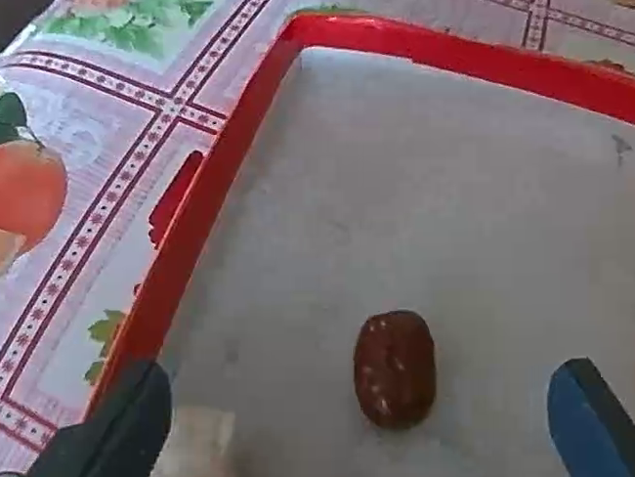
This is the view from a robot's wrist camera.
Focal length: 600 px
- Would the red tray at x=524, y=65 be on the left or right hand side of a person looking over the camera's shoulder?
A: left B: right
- B
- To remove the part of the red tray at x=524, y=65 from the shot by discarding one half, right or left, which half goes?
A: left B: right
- B
